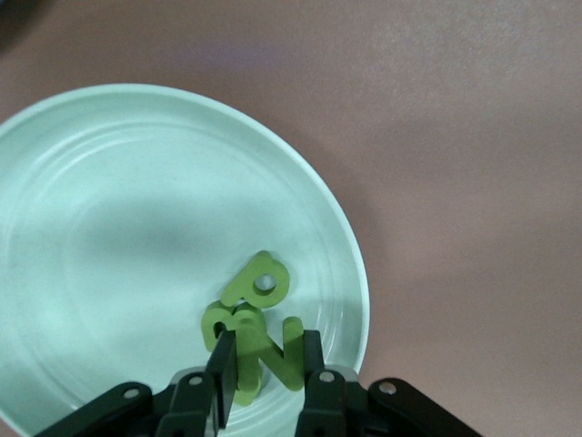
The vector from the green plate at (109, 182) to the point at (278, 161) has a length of 3 in.
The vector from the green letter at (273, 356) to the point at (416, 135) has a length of 5 in.
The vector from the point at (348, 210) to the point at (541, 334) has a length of 5 in.
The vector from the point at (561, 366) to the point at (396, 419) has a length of 6 in.
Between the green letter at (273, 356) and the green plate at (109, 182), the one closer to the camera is the green letter.
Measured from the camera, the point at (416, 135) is 6 in away.
